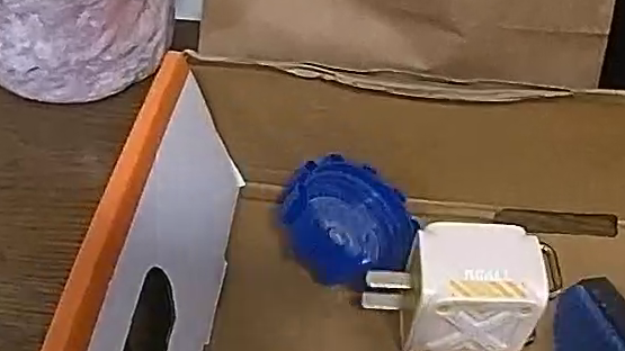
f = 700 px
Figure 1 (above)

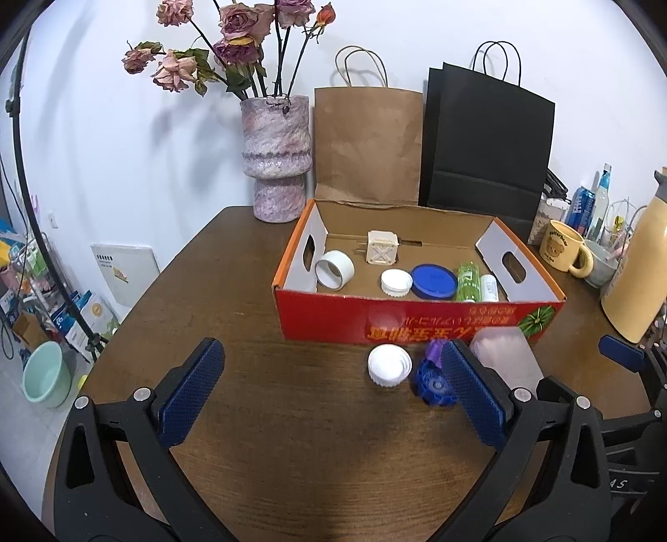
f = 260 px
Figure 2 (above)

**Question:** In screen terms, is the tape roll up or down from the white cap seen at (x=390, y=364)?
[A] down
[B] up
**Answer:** B

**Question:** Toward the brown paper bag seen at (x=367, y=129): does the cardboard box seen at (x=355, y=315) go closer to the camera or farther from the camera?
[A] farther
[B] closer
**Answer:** A

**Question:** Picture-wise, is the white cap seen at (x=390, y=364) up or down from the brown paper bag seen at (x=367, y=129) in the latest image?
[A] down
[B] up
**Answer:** A

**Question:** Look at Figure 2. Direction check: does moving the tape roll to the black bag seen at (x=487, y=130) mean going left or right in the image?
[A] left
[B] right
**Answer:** B

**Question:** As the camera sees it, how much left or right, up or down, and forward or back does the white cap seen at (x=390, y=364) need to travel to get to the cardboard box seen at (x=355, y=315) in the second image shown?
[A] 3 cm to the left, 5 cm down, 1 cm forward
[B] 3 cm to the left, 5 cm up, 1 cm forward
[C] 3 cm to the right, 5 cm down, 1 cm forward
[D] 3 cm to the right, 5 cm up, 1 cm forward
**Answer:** B

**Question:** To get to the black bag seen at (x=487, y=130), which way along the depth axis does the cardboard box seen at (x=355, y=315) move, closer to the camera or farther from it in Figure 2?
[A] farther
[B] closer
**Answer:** A

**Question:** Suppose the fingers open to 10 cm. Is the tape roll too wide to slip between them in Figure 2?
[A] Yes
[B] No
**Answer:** B

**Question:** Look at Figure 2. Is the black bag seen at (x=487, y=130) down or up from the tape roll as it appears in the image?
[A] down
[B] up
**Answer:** B

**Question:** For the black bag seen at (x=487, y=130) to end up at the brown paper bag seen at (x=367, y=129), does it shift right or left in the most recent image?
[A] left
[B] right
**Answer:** A

